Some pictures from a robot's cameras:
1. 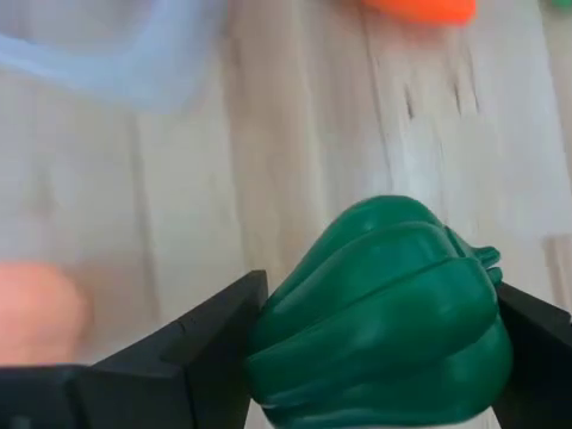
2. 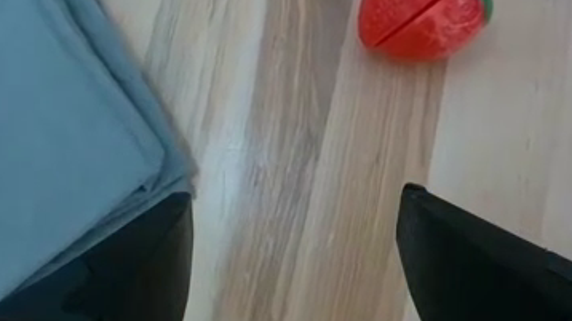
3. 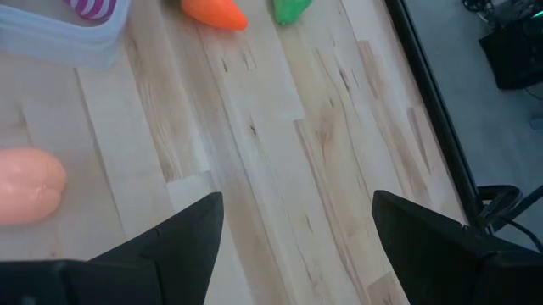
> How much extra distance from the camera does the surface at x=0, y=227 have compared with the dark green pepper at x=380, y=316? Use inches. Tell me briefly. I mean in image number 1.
The surface at x=0, y=227 is farther by 5.1 inches.
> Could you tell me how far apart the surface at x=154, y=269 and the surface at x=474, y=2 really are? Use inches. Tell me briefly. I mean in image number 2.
I get 6.0 inches.
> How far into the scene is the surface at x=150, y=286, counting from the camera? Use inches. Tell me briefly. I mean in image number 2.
That's 3.0 inches.
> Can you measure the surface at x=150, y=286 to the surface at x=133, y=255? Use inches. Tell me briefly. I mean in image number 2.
Straight line: 0.2 inches.
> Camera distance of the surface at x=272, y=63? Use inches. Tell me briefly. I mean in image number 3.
Depth: 13.1 inches.
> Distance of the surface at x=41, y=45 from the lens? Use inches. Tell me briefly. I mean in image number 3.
It's roughly 7.8 inches from the lens.
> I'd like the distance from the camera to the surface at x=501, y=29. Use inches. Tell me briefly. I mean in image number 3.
About 89.5 inches.
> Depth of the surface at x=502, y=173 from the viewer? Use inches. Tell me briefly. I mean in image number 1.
The surface at x=502, y=173 sits about 7.6 inches away.
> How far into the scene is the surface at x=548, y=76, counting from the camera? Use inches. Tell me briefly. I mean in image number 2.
8.4 inches or so.
